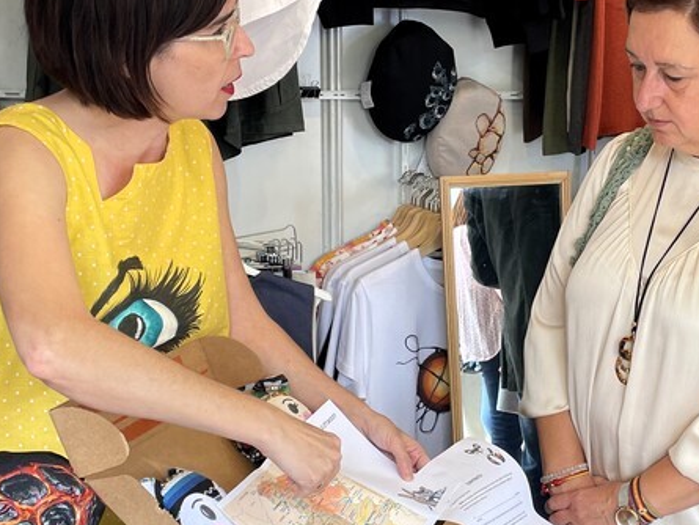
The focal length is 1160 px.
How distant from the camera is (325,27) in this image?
2.97m

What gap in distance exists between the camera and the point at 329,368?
2915 mm

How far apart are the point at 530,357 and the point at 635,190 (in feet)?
1.13

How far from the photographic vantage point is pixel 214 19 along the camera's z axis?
153 cm

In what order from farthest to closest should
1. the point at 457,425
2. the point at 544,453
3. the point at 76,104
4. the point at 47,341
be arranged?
the point at 457,425 → the point at 544,453 → the point at 76,104 → the point at 47,341

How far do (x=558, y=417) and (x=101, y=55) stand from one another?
0.92 m

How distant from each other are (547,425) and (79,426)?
94 centimetres

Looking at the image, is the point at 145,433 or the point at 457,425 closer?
the point at 145,433

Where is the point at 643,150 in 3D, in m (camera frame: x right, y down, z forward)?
(0.48, -0.19, 1.88)

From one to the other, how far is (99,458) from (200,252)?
54 cm

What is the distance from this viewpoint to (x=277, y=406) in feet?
4.60

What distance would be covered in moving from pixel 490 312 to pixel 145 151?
1.54 metres

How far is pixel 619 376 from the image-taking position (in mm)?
1761

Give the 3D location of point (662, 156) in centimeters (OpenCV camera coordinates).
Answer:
(50, -17, 183)

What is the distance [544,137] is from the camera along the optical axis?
10.9 ft

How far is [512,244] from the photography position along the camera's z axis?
3044 millimetres

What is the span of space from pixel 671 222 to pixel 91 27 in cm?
88

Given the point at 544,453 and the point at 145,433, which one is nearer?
the point at 145,433

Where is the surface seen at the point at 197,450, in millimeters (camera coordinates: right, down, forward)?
(-176, 220, 1376)

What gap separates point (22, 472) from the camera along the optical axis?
4.04 feet

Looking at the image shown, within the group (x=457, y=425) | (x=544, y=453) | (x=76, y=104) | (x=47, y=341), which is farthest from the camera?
(x=457, y=425)

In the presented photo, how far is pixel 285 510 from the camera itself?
132cm

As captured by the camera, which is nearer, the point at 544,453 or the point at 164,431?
the point at 164,431
